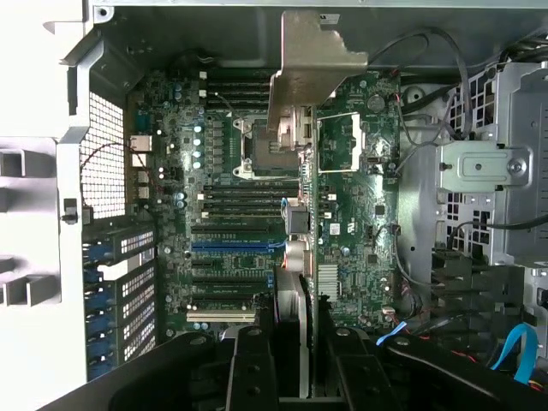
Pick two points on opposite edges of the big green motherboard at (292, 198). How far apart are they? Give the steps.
True span: about 29.6 cm
Edges: (144, 204), (397, 195)
Apparent span = sqrt((397 - 144)^2 + (204 - 195)^2) = 253 px
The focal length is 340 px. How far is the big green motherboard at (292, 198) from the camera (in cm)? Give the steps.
Depth = focal length * true span / apparent span = 340 * 29.6 / 253 = 39.8 cm
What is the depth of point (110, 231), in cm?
30.1
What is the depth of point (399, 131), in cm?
39.4
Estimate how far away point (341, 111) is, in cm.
39.0
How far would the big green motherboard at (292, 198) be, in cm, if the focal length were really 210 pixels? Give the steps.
Depth = focal length * true span / apparent span = 210 * 29.6 / 253 = 24.6 cm
